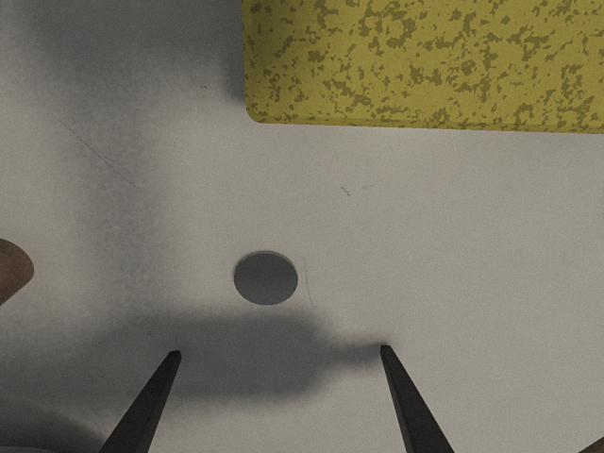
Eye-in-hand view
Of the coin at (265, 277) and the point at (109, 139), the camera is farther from the coin at (265, 277).
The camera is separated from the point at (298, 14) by 6 cm.
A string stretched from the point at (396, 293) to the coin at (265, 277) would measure 5 cm.
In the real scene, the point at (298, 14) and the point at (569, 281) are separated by 14 cm, point to point.
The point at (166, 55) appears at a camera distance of 9 cm.
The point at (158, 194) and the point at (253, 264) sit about 4 cm from each other.
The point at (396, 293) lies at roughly 13 cm from the camera.
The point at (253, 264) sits 12 cm from the camera.
